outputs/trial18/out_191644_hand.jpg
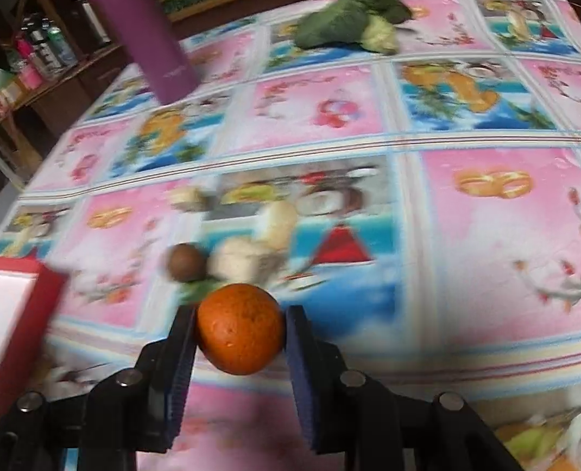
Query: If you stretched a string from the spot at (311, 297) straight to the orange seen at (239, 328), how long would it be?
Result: ~64 millimeters
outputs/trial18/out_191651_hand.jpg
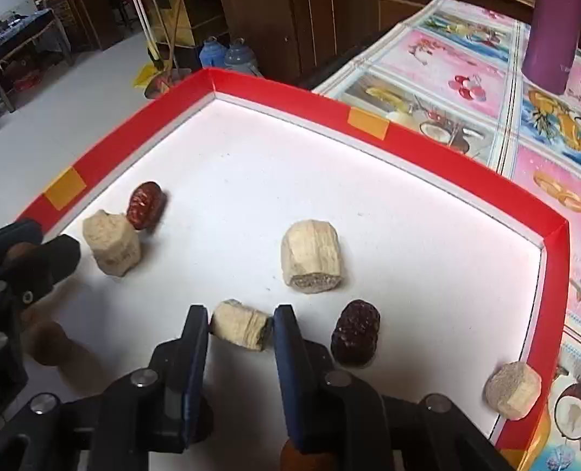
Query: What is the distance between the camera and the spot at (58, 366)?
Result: About 123 millimeters from the camera.
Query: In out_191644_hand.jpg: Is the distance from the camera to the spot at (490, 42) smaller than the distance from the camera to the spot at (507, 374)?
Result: no
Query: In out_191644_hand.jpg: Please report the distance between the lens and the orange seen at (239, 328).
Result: Its depth is about 105 millimeters.
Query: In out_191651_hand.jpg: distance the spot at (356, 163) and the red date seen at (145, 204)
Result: Close to 122 millimeters.
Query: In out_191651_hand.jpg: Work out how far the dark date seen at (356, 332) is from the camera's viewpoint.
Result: Looks like 121 millimeters.
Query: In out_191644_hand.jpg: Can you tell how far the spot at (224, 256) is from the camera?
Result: The depth is 164 millimeters.
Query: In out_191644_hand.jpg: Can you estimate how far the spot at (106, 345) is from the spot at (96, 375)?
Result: Estimated: 20 millimeters.
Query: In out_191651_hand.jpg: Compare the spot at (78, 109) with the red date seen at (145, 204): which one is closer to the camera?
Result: The red date seen at (145, 204), I think.
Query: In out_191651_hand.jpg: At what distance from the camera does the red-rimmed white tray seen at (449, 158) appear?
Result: It's roughly 169 millimeters from the lens.
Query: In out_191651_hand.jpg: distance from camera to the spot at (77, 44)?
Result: The spot at (77, 44) sits about 2763 millimeters away.
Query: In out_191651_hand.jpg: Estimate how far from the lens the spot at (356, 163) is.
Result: 194 millimeters or so.
